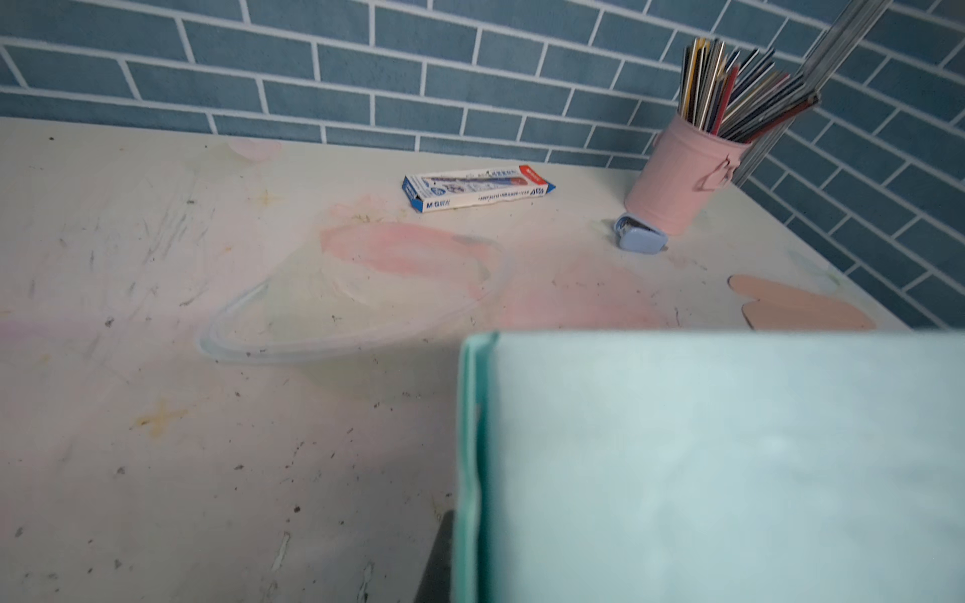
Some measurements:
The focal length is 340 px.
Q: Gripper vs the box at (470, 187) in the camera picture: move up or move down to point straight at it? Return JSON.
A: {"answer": "up"}
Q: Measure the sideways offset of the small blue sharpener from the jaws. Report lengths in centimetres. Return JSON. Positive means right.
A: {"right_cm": 20.9}
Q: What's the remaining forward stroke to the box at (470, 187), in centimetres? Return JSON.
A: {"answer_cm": 37.0}
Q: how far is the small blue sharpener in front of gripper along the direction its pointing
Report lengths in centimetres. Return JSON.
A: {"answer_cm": 34.7}
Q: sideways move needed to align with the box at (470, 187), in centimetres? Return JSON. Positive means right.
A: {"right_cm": 0.6}
